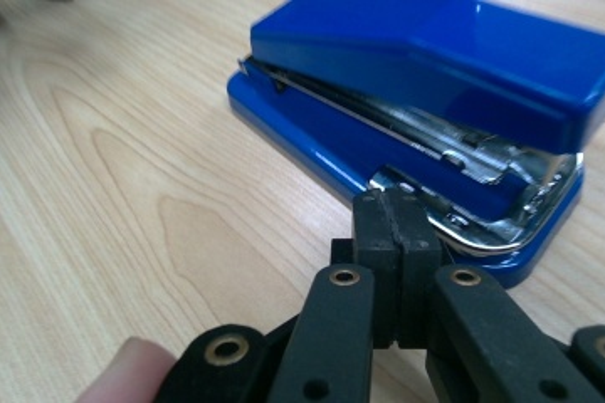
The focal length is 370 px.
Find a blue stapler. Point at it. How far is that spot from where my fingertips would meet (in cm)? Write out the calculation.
Where the fingertips would meet: at (382, 222), depth ~ 11.2 cm
Blue stapler: at (417, 89), depth ~ 8.1 cm
Ahead = object depth - fingertip depth = 8.1 - 11.2 = -3.1 cm
Right of the fingertips ~ 0.5 cm
Down from the fingertips ~ -3.1 cm
Total distance = sqrt(ahead**2 + right**2 + down**2) = sqrt((-3.1)**2 + 0.5**2 + (-3.1)**2) = 4.4 cm
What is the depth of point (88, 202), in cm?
14.1
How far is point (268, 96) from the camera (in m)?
0.144
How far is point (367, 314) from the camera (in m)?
0.060
